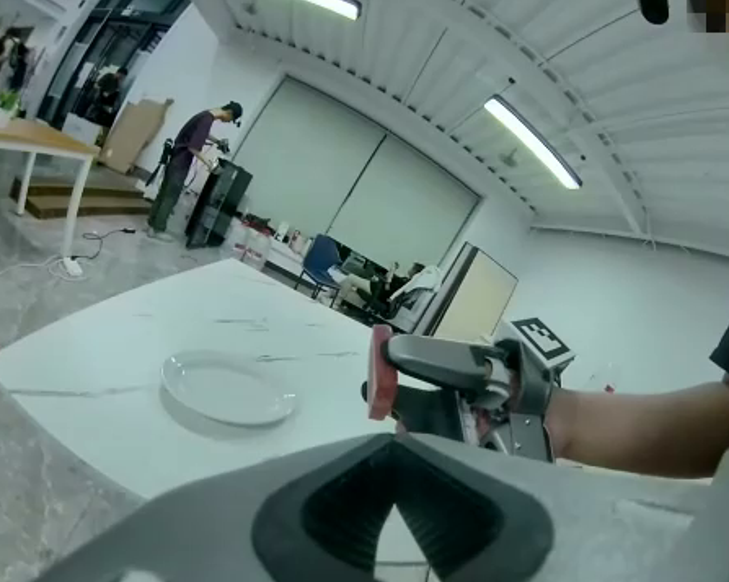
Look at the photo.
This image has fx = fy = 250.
<question>Which is farther from the spot the photo was taken from, the spot at (511, 121) or the spot at (331, 207)?</question>
<answer>The spot at (331, 207)</answer>
<question>Which object, the spot at (543, 154) or the spot at (384, 222), has more distance to the camera?</question>
<answer>The spot at (384, 222)</answer>
<question>In this picture, how far from the camera is the spot at (521, 183)? I need it in m.</question>
<answer>Roughly 3.17 metres</answer>
<question>Where along the depth axis is the spot at (397, 92), counting from the camera? I need it in m.</question>
<answer>Roughly 2.93 metres</answer>
